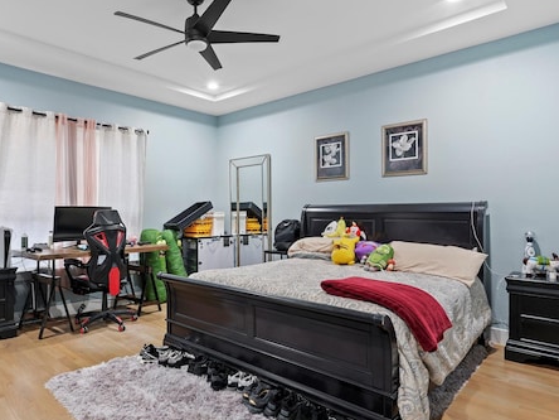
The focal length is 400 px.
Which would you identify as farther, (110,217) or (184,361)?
(110,217)

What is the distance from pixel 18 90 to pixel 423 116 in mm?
4296

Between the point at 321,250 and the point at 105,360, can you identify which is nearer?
the point at 105,360

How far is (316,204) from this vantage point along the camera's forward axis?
5.09 metres

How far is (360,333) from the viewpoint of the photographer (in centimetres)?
220

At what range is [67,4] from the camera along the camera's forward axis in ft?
9.90

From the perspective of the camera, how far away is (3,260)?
3.51 metres

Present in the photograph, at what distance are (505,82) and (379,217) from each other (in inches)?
65.1

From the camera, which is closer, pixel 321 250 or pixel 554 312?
pixel 554 312

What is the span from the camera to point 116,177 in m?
4.82

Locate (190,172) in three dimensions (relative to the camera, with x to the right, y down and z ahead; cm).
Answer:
(-135, -57, 589)

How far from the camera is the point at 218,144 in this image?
20.7ft

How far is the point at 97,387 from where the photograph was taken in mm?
2518

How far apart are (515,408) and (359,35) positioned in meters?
3.19

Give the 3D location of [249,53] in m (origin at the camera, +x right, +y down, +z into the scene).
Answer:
(-0.32, -1.63, 4.17)

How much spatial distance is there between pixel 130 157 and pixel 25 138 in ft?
4.13

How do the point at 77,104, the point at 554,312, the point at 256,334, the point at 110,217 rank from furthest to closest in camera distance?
the point at 77,104 > the point at 110,217 > the point at 554,312 > the point at 256,334

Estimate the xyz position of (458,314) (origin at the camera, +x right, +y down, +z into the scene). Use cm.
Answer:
(123, 73, 290)

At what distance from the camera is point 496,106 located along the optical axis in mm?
3860

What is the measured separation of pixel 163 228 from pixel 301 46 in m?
3.02

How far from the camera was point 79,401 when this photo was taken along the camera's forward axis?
233 cm

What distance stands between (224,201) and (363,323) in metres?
4.28

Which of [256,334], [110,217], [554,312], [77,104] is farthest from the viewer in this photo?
[77,104]
